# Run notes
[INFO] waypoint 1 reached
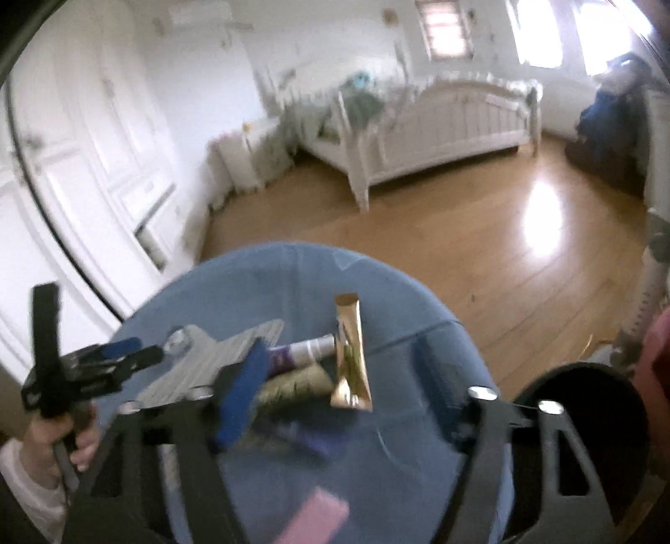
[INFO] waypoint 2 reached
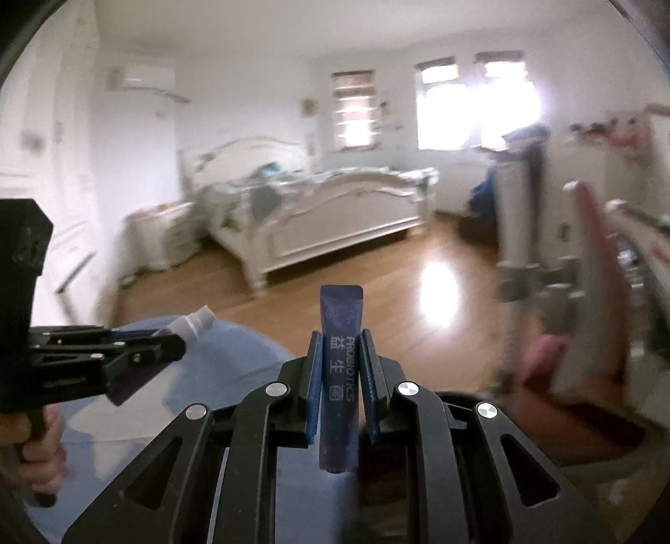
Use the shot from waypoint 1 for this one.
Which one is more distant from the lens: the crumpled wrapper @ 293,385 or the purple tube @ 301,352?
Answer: The purple tube, by depth.
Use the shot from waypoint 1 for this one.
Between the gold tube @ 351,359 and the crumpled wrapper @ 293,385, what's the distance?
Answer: Somewhere around 53 mm.
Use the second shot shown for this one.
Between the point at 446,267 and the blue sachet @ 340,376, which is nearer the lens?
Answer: The blue sachet @ 340,376 is in front.
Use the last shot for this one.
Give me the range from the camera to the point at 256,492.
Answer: Depth: 45 mm.
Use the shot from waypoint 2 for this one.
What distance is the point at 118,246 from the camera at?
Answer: Roughly 1987 mm from the viewpoint.
